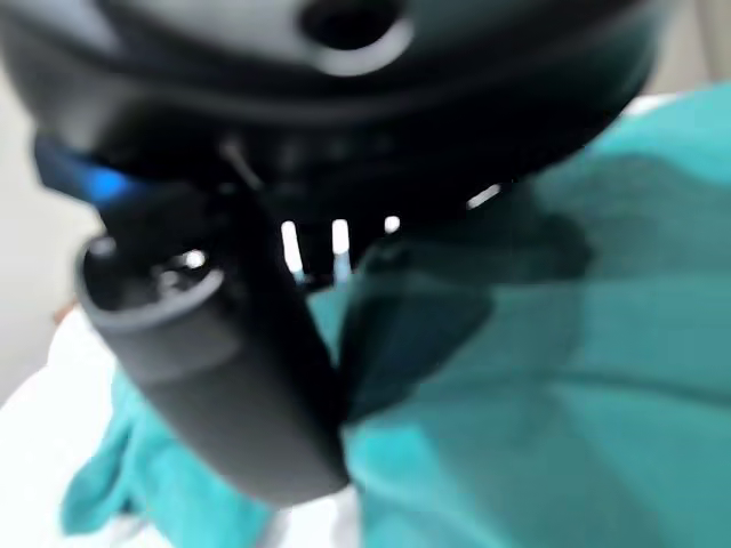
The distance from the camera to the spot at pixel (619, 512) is 6.3cm.
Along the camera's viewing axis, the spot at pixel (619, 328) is 8.4cm out.
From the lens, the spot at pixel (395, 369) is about 7.9cm away.
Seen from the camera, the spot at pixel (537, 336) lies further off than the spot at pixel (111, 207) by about 2.9cm.
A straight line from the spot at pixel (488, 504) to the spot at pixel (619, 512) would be 2.3cm long.
